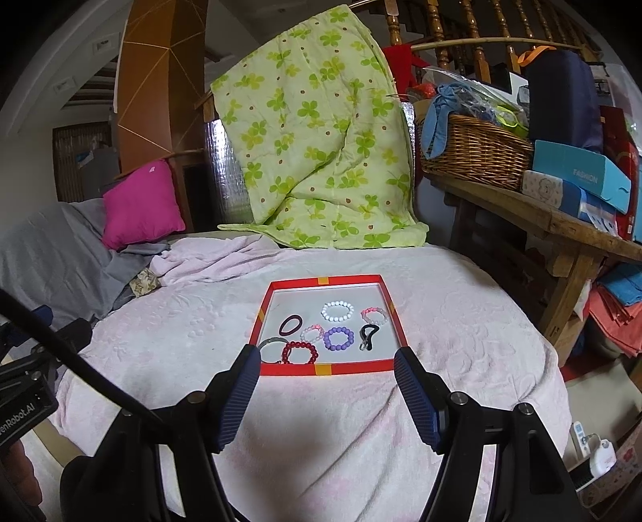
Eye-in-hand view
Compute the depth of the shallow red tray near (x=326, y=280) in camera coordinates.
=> 593 mm
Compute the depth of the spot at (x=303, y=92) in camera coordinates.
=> 829 mm
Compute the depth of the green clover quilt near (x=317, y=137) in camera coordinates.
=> 909 mm
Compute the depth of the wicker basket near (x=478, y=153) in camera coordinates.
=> 583 mm
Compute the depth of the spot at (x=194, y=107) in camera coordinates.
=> 914 mm
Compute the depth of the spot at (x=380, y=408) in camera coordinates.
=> 311 mm
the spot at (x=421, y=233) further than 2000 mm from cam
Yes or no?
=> no
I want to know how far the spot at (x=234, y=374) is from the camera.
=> 89 mm
